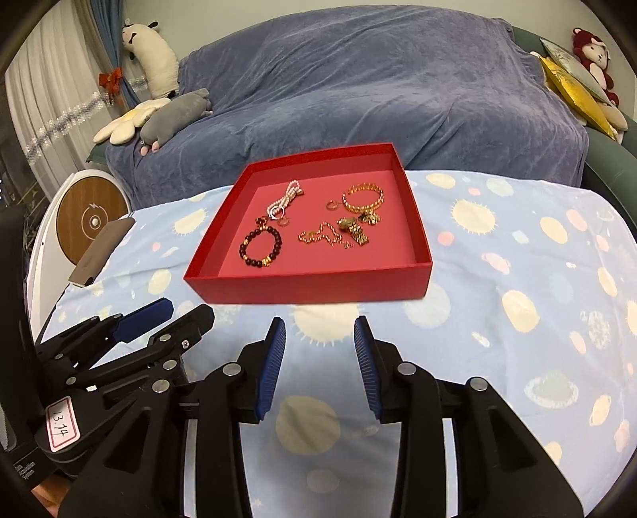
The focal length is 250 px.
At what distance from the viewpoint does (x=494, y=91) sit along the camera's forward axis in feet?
2.041

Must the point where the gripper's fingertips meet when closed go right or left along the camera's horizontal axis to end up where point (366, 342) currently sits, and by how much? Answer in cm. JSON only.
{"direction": "right", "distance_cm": 1.9}

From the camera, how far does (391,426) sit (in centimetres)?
14.9

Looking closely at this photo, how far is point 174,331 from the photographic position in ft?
0.397

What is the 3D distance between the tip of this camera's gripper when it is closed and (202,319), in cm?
7.8

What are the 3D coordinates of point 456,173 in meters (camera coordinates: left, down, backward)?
(-0.227, -0.141, -0.341)

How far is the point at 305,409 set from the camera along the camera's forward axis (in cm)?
17.2

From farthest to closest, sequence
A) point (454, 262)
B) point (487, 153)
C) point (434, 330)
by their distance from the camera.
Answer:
point (487, 153) > point (454, 262) > point (434, 330)

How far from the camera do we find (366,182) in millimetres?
356

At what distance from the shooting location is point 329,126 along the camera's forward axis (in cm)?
70.6

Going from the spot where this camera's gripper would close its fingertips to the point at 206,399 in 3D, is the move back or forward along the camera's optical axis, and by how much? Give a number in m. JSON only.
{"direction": "back", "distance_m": 0.070}

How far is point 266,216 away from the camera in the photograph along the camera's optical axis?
0.350 m

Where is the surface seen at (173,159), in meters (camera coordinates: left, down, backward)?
(0.623, -0.424, -0.858)

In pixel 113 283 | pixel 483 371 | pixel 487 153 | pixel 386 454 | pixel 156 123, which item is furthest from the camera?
pixel 156 123

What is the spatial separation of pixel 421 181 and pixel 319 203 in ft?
0.531

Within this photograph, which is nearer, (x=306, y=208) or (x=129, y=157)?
(x=306, y=208)

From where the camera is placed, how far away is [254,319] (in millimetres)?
239

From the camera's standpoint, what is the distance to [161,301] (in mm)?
161

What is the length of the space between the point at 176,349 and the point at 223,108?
1.333 m

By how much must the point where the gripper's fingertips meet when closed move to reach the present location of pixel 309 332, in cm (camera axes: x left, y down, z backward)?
(0.9, 3.1, -9.0)

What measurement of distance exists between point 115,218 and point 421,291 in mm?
1343

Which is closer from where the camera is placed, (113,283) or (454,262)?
(454,262)

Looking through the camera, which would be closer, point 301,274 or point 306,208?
point 301,274

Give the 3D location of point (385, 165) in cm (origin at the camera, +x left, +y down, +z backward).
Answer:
(-10.5, -14.7, -36.0)

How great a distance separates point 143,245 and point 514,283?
57.5 cm

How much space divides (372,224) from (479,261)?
0.136 metres

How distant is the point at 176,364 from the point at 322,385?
0.133m
